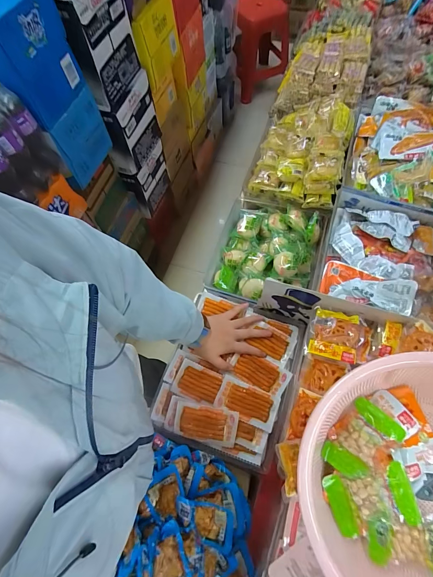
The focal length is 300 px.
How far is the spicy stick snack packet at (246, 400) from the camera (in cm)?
59.8
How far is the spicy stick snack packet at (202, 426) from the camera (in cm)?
58.1
